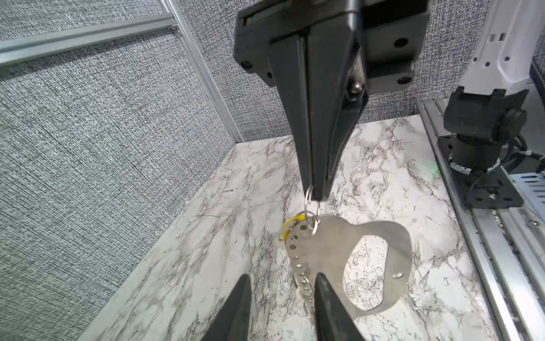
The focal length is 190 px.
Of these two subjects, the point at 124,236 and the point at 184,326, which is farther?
the point at 124,236

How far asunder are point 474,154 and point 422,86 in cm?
35.2

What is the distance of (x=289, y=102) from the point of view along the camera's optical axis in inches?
3.91

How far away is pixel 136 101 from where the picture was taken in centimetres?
57.3

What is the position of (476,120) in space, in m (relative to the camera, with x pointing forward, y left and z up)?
(0.293, -0.303, 0.081)

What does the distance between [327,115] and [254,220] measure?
0.420 m

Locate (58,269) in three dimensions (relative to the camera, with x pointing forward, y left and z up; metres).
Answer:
(0.422, 0.495, -0.193)

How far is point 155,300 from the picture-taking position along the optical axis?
411 millimetres

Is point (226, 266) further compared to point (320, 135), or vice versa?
point (226, 266)

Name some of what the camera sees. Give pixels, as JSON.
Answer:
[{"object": "small wire ring", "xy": [311, 207]}]

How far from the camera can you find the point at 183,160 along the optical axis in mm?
698

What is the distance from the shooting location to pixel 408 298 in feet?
0.870

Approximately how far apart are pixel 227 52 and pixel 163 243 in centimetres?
64.4

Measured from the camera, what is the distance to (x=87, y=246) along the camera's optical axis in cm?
46.4

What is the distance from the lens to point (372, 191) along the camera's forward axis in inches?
16.50

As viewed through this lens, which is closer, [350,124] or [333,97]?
[333,97]

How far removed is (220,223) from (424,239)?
0.449 meters

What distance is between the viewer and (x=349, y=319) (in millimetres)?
65
